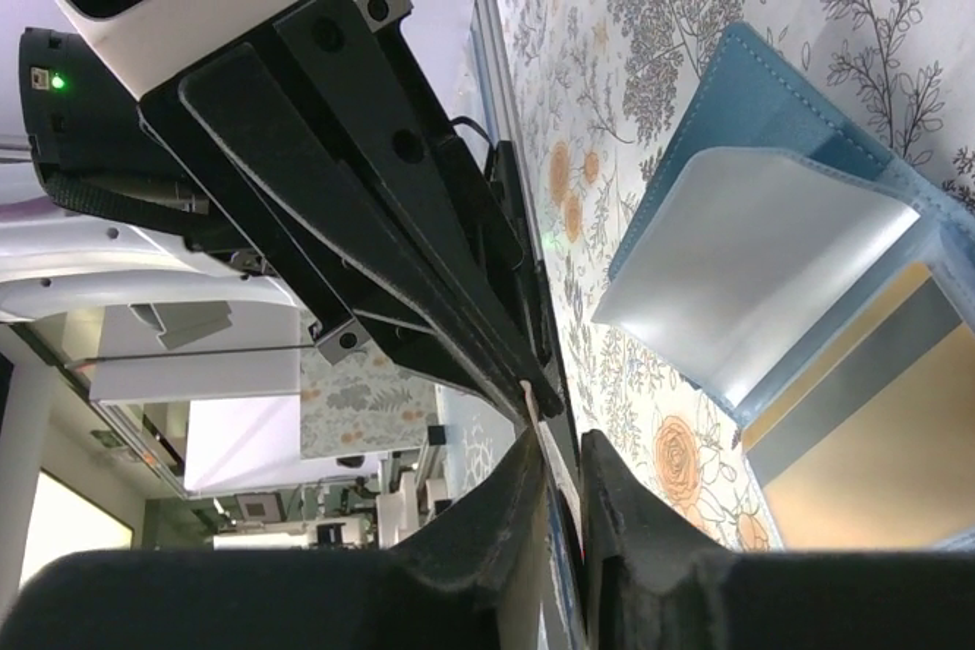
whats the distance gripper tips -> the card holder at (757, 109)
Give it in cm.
Distance is 9.9 centimetres.
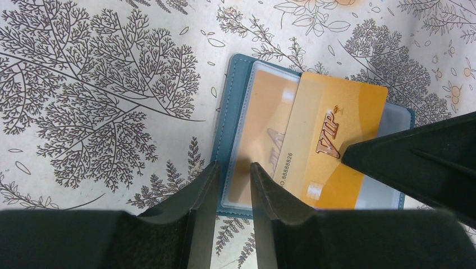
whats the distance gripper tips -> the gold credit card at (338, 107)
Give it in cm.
Distance is 7.6 centimetres.
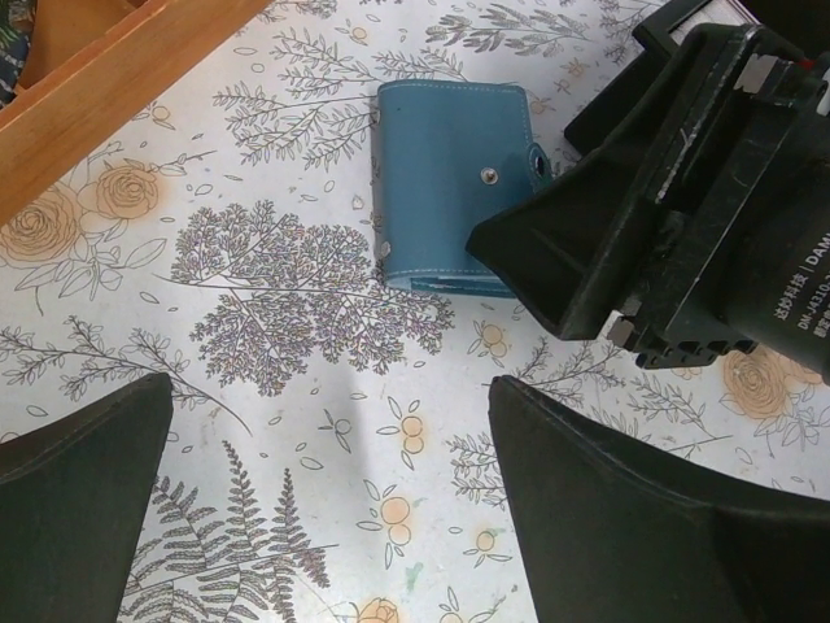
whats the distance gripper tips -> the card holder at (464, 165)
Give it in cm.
Distance is 16.3 centimetres.
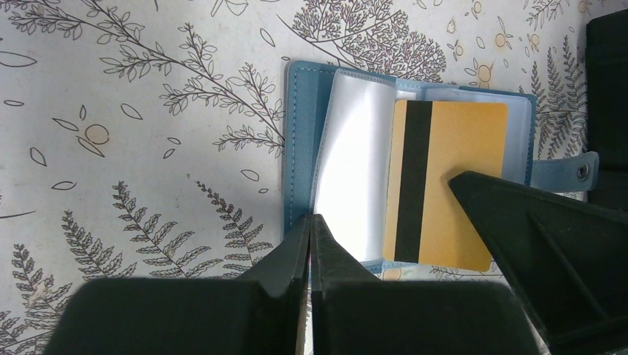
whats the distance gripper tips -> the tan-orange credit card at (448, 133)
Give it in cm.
Distance is 8.1 centimetres.
